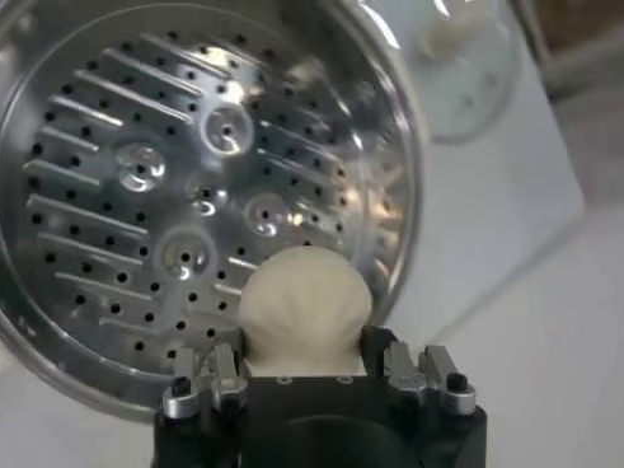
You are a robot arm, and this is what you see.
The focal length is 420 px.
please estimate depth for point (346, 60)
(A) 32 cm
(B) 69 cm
A
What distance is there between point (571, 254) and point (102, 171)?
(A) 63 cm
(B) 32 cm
A
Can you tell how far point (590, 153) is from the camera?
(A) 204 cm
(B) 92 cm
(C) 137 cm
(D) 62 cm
B
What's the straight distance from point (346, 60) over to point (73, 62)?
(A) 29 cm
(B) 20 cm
B
